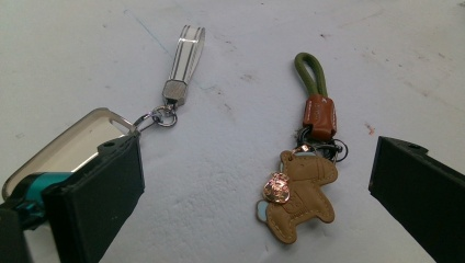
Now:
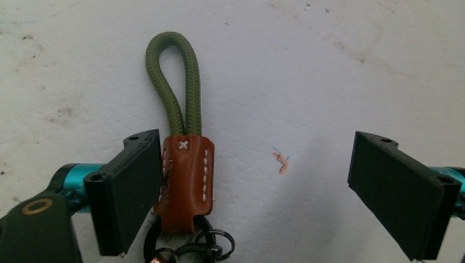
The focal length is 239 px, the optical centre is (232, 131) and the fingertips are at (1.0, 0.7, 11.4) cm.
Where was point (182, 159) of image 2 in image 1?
[323, 105]
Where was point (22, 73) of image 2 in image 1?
[226, 56]
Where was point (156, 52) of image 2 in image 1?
[301, 59]
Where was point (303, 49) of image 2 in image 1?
[384, 81]
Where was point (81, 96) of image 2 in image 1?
[256, 72]
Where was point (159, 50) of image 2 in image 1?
[302, 60]
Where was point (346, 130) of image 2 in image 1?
[413, 126]
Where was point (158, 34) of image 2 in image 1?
[301, 52]
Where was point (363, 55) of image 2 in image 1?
[426, 92]
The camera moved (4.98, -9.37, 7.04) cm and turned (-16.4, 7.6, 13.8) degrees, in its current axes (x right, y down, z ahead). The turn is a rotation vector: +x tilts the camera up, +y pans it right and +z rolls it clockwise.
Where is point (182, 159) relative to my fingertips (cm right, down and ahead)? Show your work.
In image 1: (323, 105)
Lens distortion: small
Corrected for the turn = (323, 105) rotated by (16.4, -7.6, -13.8) degrees = (277, 16)
Shift in y = 16 − 159 = -143 px
Pixels from centre = 16 − 131 = -115 px
Depth = (focal length × move down − pixels from centre × move ahead) / shift = (239 × (-9.37) − (-115) × 7.04) / (-143) = (-2239.43 − (-809.6)) / (-143) = -1429.83 / (-143) = 10.0 cm
Right of the camera = (x − centre x) × depth / focal length = (182 − 232) × 10.0 / 239 = -2.1 cm
Down from the camera = (y − centre y) × depth / focal length = (159 − 131) × 10.0 / 239 = 1.2 cm
From the fingertips = (right, down, depth) − fingertips = (-2.1, 1.2, 10.0) − (1.0, 0.7, 11.4) = (-3.1, 0.5, -1.4) cm
Would closing now pinch that exact spot? maybe
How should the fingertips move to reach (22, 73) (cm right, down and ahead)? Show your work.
In image 1: (226, 56)
Lens distortion: small
Corrected for the turn = (226, 56) rotated by (16.4, -7.6, -13.8) degrees = (161, -22)
Shift in x = 161 − 22 = 139 px
Pixels from centre = 161 − 232 = -71 px
Depth = (focal length × move right − pixels from centre × move ahead) / shift = (239 × 4.98 − (-71) × 7.04) / 139 = (1190.22 − (-499.84)) / 139 = 1690.06 / 139 = 12.2 cm
Right of the camera ≈ -10.9 cm
Down from the camera ≈ -3.0 cm
From the fingertips = (right, down, depth) − fingertips = (-10.9, -3.0, 12.2) − (1.0, 0.7, 11.4) = (-11.9, -3.7, 0.8) cm
Would closing now pinch that exact spot? no
